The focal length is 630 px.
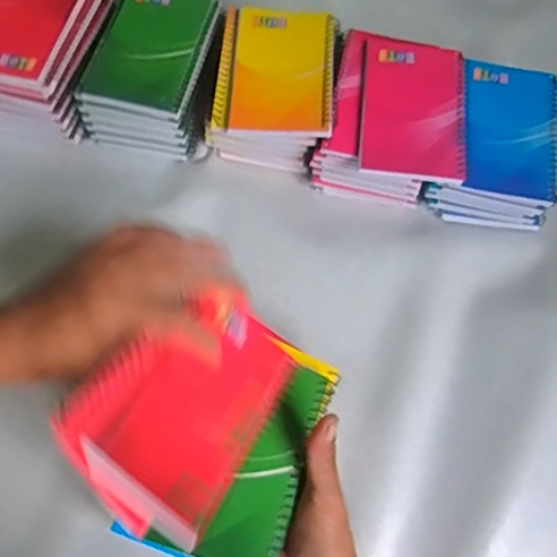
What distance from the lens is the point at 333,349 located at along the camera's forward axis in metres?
0.489

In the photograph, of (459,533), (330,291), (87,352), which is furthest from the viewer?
(330,291)

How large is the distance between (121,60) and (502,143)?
0.316 metres

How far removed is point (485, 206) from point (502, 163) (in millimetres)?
37

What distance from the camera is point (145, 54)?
521 mm

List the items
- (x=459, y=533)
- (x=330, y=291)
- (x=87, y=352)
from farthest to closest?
(x=330, y=291)
(x=459, y=533)
(x=87, y=352)

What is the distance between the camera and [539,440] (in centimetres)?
46.2

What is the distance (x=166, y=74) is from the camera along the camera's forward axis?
0.511m

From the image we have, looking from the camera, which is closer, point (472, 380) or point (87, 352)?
point (87, 352)

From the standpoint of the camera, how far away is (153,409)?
1.158 feet

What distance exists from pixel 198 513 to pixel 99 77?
1.139ft

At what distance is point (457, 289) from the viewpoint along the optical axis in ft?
1.667

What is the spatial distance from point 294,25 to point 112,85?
0.163 m

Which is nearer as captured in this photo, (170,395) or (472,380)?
(170,395)

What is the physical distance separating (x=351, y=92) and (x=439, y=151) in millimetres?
88

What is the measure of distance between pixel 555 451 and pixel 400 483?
0.115m

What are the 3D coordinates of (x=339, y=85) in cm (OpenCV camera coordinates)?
(5.0, -15.8, 51.6)

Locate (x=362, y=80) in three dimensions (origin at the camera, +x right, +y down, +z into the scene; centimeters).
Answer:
(6.9, -16.3, 51.9)

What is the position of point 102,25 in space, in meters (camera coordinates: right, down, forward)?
(-0.152, -0.219, 0.543)

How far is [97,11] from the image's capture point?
546mm

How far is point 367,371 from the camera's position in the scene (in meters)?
0.481

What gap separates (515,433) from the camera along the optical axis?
463mm
